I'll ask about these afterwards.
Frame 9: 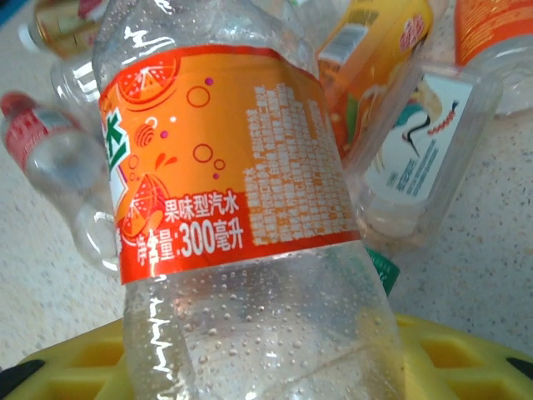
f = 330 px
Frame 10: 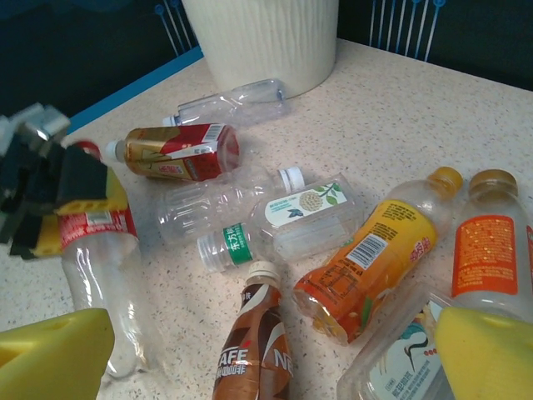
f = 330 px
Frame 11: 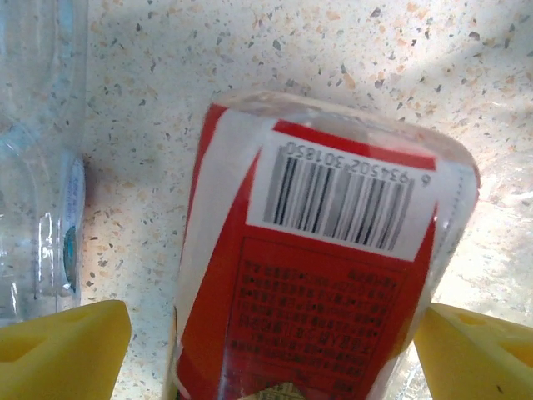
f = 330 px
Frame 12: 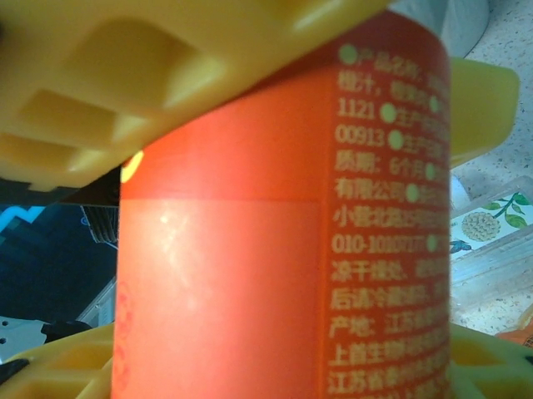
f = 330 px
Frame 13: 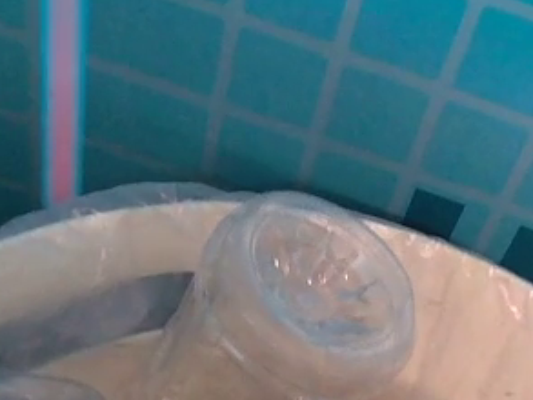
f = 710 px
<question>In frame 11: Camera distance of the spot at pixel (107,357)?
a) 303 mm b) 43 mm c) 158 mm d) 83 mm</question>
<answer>d)</answer>
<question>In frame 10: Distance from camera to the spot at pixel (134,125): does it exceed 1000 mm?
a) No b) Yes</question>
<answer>a)</answer>
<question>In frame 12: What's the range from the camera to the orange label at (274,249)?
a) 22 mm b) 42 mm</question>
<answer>b)</answer>
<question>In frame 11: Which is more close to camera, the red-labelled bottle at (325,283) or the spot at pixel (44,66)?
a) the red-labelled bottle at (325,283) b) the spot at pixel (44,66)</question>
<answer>a)</answer>
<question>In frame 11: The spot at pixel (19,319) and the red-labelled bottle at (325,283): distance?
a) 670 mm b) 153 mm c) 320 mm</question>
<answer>b)</answer>
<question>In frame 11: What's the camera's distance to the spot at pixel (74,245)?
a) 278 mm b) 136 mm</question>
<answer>b)</answer>
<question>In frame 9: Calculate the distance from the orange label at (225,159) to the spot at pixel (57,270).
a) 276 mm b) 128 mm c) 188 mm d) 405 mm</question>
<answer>a)</answer>
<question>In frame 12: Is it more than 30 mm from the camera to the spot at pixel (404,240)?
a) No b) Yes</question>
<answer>b)</answer>
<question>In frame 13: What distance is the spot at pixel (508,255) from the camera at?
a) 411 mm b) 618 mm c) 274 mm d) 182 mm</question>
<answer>c)</answer>
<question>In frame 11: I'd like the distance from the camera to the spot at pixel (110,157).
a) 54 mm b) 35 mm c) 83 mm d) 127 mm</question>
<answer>d)</answer>
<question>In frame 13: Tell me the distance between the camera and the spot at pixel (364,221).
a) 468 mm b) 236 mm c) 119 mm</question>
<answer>b)</answer>
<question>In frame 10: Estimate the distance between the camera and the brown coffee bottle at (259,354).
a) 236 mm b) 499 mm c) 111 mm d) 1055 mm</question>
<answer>a)</answer>
